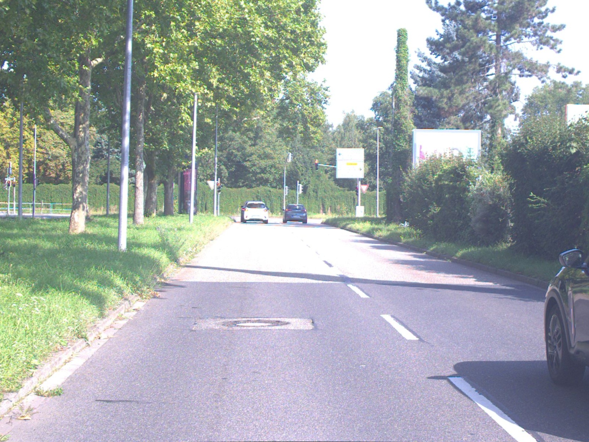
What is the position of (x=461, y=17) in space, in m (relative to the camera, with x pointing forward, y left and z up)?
(74.84, -9.93, 11.99)

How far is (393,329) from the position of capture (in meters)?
15.3

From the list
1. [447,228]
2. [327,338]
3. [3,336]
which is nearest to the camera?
[3,336]

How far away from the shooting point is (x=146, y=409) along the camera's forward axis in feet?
31.1

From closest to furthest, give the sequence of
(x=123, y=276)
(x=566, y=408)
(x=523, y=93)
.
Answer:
1. (x=566, y=408)
2. (x=123, y=276)
3. (x=523, y=93)

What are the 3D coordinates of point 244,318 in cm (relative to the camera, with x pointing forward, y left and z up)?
(1649, 66, -126)

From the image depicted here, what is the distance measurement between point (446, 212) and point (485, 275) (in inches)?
747

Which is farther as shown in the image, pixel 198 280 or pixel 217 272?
pixel 217 272

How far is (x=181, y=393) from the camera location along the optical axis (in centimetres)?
1012

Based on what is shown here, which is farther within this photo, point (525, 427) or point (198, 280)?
point (198, 280)

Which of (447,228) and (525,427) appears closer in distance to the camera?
(525,427)

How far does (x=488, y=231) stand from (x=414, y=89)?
38.5m

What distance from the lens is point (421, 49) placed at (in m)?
72.2

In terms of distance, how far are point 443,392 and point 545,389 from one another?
0.90m

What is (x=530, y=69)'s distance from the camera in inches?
3005

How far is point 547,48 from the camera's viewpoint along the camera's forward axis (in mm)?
72772

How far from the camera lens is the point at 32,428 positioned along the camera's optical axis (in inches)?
338

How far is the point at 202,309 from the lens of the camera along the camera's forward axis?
704 inches

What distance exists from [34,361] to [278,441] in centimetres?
290

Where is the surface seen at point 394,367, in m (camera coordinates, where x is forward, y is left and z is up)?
(11.70, -0.93, -1.35)

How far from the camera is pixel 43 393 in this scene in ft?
32.1

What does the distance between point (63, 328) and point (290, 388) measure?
2.85 m

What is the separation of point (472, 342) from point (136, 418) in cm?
574
